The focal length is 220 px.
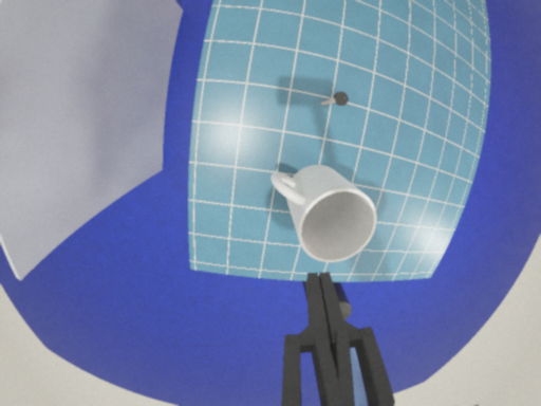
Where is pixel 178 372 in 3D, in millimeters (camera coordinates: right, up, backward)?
(-1040, -1907, -1747)

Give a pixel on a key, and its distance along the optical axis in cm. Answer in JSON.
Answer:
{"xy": [337, 99], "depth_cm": 26.0}

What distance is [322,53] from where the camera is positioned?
23.8 centimetres

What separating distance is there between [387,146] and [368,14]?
0.694ft

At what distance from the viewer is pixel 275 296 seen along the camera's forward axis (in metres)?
1.25

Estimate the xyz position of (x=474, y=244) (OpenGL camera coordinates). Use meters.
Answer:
(1.770, -0.361, -1.251)

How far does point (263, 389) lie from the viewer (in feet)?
6.38

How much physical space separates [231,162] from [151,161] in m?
0.68

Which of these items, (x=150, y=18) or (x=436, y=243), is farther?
(x=150, y=18)

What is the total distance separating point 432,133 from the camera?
0.28m

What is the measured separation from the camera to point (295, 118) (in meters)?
0.27

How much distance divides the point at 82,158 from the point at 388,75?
2.145ft

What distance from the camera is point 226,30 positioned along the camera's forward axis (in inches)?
8.64

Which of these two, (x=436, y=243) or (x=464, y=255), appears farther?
(x=464, y=255)

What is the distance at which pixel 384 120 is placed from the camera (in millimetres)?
275

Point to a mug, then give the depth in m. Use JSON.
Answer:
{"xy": [331, 216], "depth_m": 0.321}

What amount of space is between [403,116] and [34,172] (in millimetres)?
663

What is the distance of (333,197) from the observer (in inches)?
12.35

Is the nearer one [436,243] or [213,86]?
[213,86]
